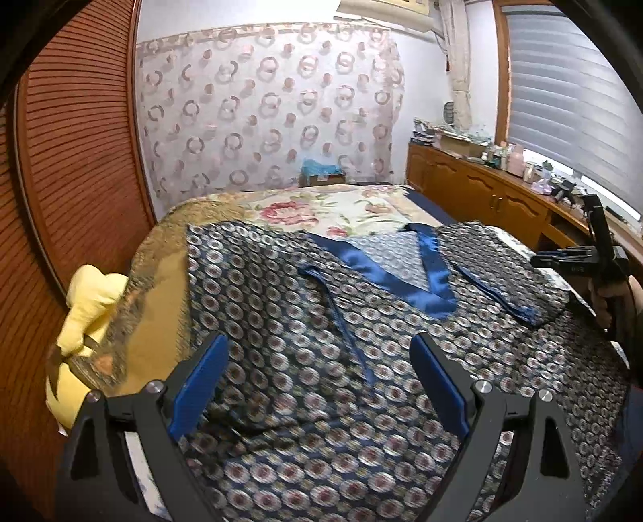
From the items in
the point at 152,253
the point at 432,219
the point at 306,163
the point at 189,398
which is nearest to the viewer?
the point at 189,398

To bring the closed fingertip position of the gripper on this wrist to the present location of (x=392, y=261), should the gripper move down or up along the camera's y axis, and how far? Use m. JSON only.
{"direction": "up", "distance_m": 0.042}

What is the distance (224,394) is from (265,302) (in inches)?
4.43

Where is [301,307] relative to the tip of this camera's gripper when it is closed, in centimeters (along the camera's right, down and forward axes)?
(-1.9, 0.9, 13.1)

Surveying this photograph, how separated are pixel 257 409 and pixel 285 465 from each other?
49 mm

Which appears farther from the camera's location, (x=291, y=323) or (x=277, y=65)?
(x=277, y=65)

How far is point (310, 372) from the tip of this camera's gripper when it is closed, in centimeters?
9.1

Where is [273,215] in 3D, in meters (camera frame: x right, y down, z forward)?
(-0.213, -0.242, 1.137)

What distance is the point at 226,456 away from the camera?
13.1cm

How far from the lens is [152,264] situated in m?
0.277

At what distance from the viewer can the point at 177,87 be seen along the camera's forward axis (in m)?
1.310

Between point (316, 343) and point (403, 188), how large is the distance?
1489 mm

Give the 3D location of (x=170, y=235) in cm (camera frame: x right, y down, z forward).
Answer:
(-20.5, -4.3, 29.7)

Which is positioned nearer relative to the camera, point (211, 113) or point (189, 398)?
point (189, 398)

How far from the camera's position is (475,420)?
5.1 cm

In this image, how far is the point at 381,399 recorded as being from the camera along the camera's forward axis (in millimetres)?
179

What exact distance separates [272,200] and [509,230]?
56.46 inches

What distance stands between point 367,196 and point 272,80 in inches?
49.44

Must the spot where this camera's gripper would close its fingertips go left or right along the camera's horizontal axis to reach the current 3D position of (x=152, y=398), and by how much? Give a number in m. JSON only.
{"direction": "left", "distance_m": 0.053}

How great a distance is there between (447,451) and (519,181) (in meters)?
1.712

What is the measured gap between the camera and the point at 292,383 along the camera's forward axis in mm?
191

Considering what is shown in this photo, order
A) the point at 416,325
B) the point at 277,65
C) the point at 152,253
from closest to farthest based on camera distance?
the point at 416,325 → the point at 152,253 → the point at 277,65

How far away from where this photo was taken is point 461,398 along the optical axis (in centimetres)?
6.0

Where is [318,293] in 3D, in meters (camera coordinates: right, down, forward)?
(-0.001, 0.030, 0.278)

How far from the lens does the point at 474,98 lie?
147.1 cm

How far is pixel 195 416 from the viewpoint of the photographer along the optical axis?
6.8 cm

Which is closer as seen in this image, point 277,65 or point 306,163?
point 277,65
